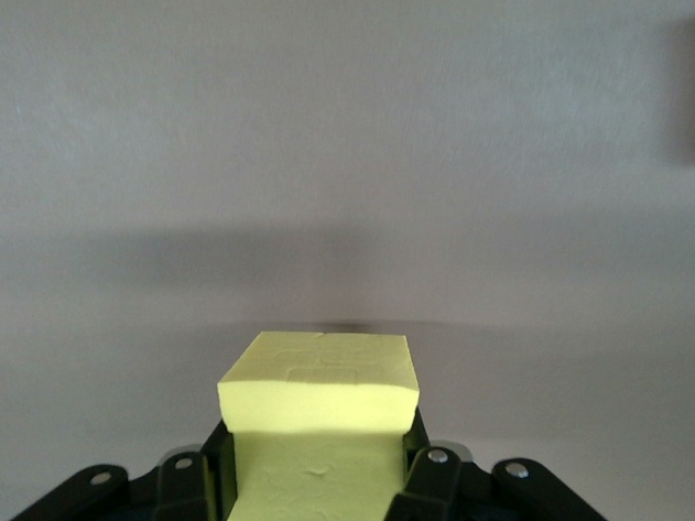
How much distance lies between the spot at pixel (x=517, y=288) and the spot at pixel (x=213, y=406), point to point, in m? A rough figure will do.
They're about 0.17 meters apart.
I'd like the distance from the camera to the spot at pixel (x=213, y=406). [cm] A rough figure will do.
Close to 23 centimeters.
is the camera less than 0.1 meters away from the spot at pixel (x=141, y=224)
no
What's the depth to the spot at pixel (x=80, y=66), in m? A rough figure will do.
It's roughly 0.20 meters from the lens.
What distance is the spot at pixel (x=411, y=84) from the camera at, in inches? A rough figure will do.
Roughly 8 inches.
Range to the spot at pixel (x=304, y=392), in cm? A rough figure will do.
Its depth is about 13 centimeters.
